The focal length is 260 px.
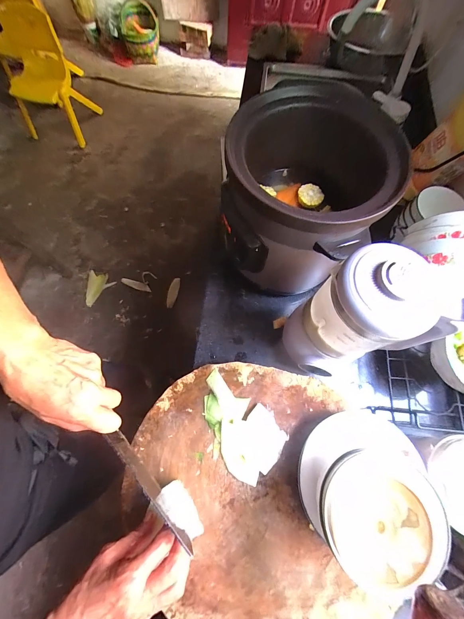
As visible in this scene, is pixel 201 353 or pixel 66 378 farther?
pixel 201 353

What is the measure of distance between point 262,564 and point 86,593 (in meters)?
0.222

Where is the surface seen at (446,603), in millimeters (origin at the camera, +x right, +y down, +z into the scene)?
(158, 217, 189)

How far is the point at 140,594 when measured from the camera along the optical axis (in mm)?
256

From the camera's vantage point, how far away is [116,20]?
149.5 centimetres

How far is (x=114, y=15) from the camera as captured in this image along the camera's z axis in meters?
1.429

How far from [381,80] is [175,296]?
1.152 meters

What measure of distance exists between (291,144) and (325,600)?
0.695 metres

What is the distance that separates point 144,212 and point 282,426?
1.413 metres

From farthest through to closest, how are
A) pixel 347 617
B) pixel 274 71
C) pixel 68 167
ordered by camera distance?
pixel 68 167, pixel 274 71, pixel 347 617

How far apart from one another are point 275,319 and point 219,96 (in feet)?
6.745

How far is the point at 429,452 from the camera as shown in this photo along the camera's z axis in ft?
1.264

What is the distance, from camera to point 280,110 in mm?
406

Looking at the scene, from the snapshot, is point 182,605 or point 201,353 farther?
point 201,353

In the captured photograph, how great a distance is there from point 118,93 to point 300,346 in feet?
6.809

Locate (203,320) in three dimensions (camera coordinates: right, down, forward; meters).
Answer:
(-0.061, 0.023, 0.550)

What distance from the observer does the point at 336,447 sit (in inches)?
15.20

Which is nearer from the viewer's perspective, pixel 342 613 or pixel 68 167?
pixel 342 613

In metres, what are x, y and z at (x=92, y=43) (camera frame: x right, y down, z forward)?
(-0.845, -1.611, 1.557)

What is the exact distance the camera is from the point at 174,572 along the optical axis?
269 mm

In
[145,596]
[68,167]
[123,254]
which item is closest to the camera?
[145,596]

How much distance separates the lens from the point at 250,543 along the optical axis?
1.196 ft

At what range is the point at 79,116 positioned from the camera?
5.578ft
